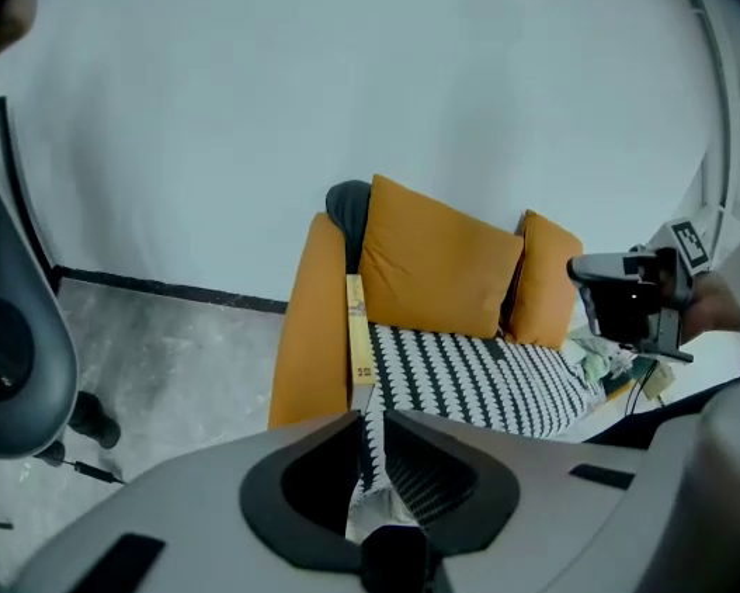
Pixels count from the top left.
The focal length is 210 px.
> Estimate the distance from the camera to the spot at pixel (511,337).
approx. 66.2 centimeters
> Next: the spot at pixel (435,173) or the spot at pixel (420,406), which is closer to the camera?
the spot at pixel (420,406)
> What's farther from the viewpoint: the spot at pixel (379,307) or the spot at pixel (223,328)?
the spot at pixel (223,328)
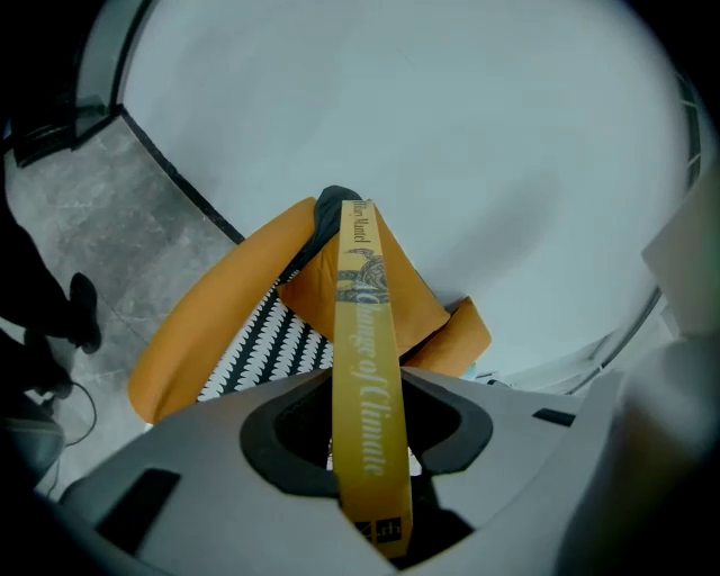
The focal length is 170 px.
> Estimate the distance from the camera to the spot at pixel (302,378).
approx. 8.0 centimeters
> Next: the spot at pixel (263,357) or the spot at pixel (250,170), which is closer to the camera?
the spot at pixel (263,357)
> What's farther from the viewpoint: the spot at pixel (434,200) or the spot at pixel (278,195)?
the spot at pixel (278,195)
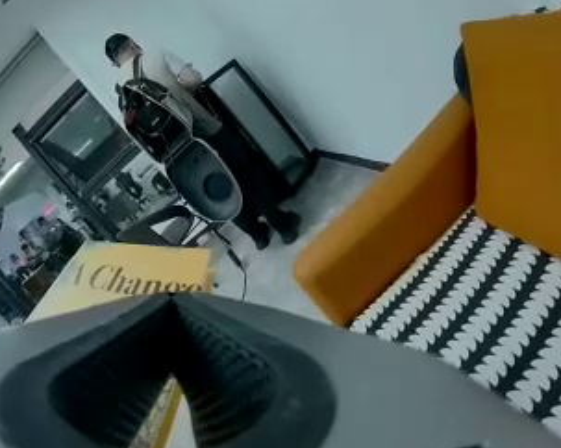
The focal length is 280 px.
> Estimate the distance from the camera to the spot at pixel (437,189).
approx. 61.6 centimeters
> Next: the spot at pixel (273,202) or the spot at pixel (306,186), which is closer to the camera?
the spot at pixel (273,202)
